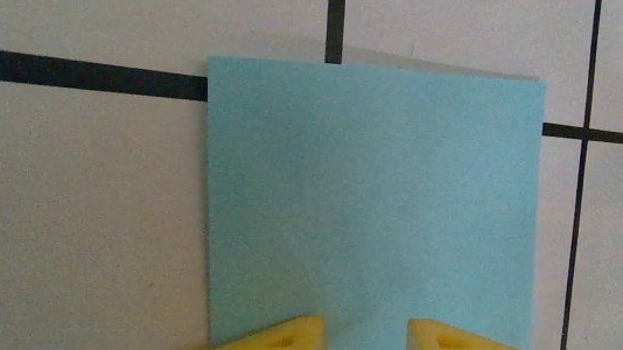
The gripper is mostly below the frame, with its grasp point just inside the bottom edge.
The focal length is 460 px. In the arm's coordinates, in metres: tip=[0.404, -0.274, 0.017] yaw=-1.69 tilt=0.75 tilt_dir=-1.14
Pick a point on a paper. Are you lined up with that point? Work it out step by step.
Paper: at (373, 191)
Where the gripper would land if lowered vertically: (346, 330)
Error right in the picture ≈ 0.007 m
Error up in the picture ≈ 0.029 m
Picture right, in the arm's axes = (cos(yaw), sin(yaw)) = (cos(-1.69), sin(-1.69)) = (-0.119, -0.993)
Picture up, in the arm's axes = (-sin(yaw), cos(yaw)) = (0.993, -0.119)
Move = error right * picture right + error up * picture up = 0.007 * (-0.119, -0.993) + 0.029 * (0.993, -0.119) = (0.028, -0.010) m
Target = tip + move = (0.404, -0.274) + (0.028, -0.010) = (0.432, -0.284) m
Distance to move = sqrt(0.028^2 + (-0.010)^2) = 0.030 m
Lined up (within 0.02 m)? 0.030 >= 0.02, so no
